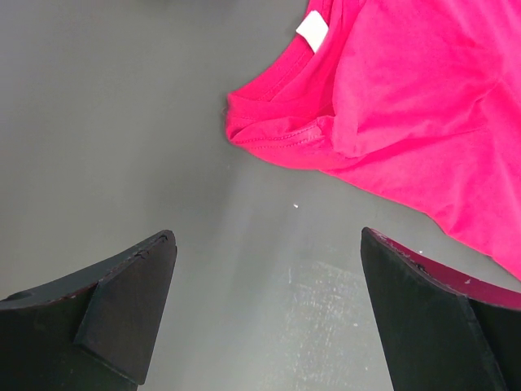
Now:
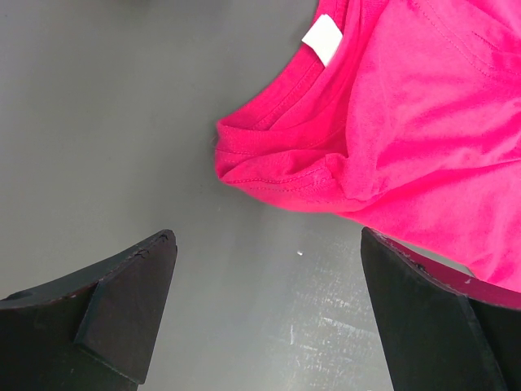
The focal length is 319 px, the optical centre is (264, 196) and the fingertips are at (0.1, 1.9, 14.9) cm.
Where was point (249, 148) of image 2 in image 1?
[255, 114]
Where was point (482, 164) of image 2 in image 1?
[442, 133]
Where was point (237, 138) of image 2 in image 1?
[244, 107]
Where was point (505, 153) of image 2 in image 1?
[460, 125]
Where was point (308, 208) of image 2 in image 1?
[303, 165]
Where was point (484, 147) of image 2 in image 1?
[444, 119]
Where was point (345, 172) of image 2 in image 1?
[333, 130]
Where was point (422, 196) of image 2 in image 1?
[395, 158]
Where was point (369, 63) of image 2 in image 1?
[349, 50]
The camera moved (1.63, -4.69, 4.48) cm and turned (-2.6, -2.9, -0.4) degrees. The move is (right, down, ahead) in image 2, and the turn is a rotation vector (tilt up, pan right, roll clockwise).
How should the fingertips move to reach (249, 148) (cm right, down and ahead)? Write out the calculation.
In image 1: (255, 114)
Lens distortion: small
Corrected for the turn = (255, 114) rotated by (2.6, 2.9, 0.4) degrees = (272, 98)
Shift in y = 98 - 148 = -50 px
Pixels from centre = 98 - 196 = -98 px
Depth = (focal length * move down - pixels from centre * move ahead) / shift = (319 * (-4.69) - (-98) * 4.48) / (-50) = (-1496.11 - (-439.04)) / (-50) = -1057.07 / (-50) = 21.1 cm
Right of the camera = (x - centre x) * depth / focal length = (249 - 264) * 21.1 / 319 = -1.0 cm
Down from the camera = (y - centre y) * depth / focal length = (148 - 196) * 21.1 / 319 = -3.2 cm
From the fingertips = (right, down, depth) - fingertips = (-1.0, -3.2, 21.1) - (0.1, 1.9, 14.9) = (-1.1, -5.1, 6.2) cm
If I closed now, would that point be between the fingertips? no
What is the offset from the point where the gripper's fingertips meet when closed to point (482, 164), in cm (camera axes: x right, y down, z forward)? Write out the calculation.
In image 1: (442, 133)
Lens distortion: small
Corrected for the turn = (442, 133) rotated by (2.6, 2.9, 0.4) degrees = (466, 117)
Shift in y = 117 - 164 = -47 px
Pixels from centre = 117 - 196 = -79 px
Depth = (focal length * move down - pixels from centre * move ahead) / shift = (319 * (-4.69) - (-79) * 4.48) / (-47) = (-1496.11 - (-353.92)) / (-47) = -1142.19 / (-47) = 24.3 cm
Right of the camera ≈ 16.9 cm
Down from the camera ≈ -2.5 cm
From the fingertips = (right, down, depth) - fingertips = (16.9, -2.5, 24.3) - (0.1, 1.9, 14.9) = (16.8, -4.4, 9.4) cm
If I closed now, would that point be between the fingertips? no
